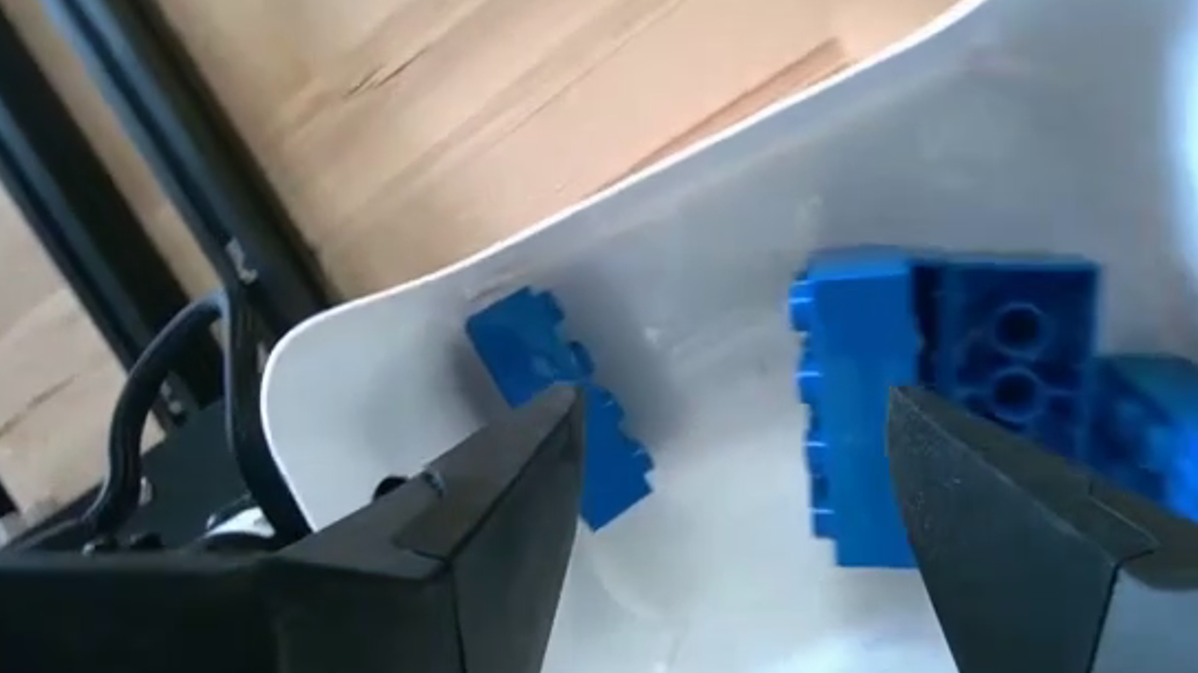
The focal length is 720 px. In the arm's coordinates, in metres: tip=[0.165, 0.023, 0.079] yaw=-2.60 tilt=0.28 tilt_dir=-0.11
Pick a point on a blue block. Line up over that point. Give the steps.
Blue block: at (532, 358)
Going straight down, the gripper lands at: (795, 304)
Error right in the image ≈ -0.065 m
Error up in the image ≈ -0.011 m
Image right, in the arm's axes = (cos(yaw), sin(yaw)) = (cos(-2.60), sin(-2.60)) = (-0.857, -0.516)
Image up, in the arm's axes = (-sin(yaw), cos(yaw)) = (0.516, -0.857)
Move = error right × image right + error up × image up = -0.065 × (-0.857, -0.516) + (-0.011) × (0.516, -0.857) = (0.050, 0.043) m
Target = tip + move = (0.165, 0.023) + (0.050, 0.043) = (0.215, 0.066) m
Distance to move = √(0.050² + 0.043²) = 0.066 m
Lined up to begin with (within 0.02 m)? 0.066 ≥ 0.02, so no
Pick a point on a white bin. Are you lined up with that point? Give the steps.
White bin: at (1022, 135)
Going straight down, the gripper lands at: (795, 304)
Error right in the image ≈ 0.056 m
Error up in the image ≈ 0.045 m
Image right, in the arm's axes = (cos(yaw), sin(yaw)) = (cos(-2.60), sin(-2.60)) = (-0.857, -0.516)
Image up, in the arm's axes = (-sin(yaw), cos(yaw)) = (0.516, -0.857)
Move = error right × image right + error up × image up = 0.056 × (-0.857, -0.516) + 0.045 × (0.516, -0.857) = (-0.025, -0.067) m
Target = tip + move = (0.165, 0.023) + (-0.025, -0.067) = (0.140, -0.044) m
Distance to move = √((-0.025)² + (-0.067)²) = 0.072 m
Lined up (within 0.02 m)? 0.072 ≥ 0.02, so no
